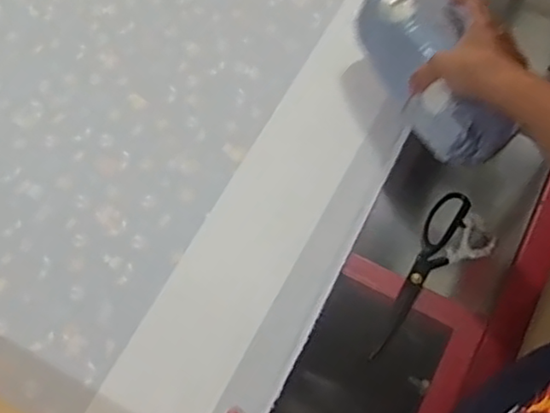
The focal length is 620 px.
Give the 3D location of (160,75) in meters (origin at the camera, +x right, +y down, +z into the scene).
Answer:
(-0.155, -0.177, 0.847)

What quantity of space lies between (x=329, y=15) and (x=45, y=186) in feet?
1.458

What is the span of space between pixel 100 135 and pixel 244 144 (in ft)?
0.623

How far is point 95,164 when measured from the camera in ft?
2.617

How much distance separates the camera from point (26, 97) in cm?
84.4

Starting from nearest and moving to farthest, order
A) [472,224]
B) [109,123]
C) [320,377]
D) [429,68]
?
1. [429,68]
2. [472,224]
3. [109,123]
4. [320,377]

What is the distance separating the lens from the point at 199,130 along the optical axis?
811 mm

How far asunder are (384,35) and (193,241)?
33.5 cm

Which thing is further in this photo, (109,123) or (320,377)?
(320,377)

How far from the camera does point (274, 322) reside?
73.6 cm

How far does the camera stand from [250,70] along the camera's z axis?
2.758 feet

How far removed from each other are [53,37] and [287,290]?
0.491 meters

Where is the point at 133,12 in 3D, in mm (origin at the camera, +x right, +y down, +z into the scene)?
(-202, -277, 893)

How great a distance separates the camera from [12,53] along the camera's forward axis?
0.878m

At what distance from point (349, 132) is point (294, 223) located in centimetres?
14.1

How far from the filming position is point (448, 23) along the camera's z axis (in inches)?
28.26

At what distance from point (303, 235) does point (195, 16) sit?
353 millimetres

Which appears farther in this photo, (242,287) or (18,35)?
(18,35)

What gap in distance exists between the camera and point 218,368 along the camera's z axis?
0.716 m

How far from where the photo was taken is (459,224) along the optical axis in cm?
74.4

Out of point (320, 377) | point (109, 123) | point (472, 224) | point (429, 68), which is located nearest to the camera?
point (429, 68)

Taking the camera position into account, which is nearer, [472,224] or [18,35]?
[472,224]

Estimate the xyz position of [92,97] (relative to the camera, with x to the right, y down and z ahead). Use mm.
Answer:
(-244, -146, 837)
